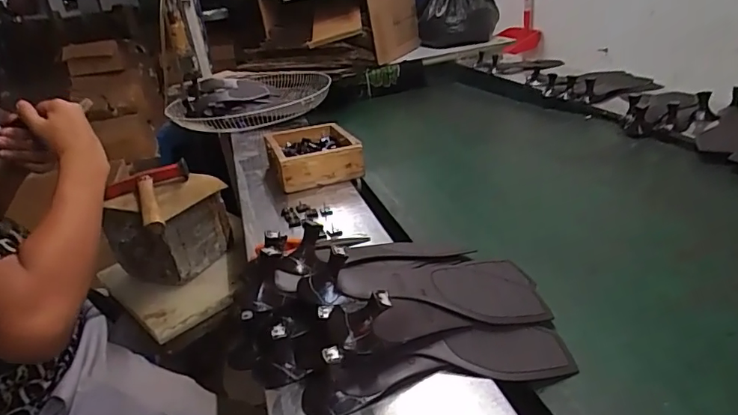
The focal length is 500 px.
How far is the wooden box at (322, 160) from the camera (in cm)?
96.1
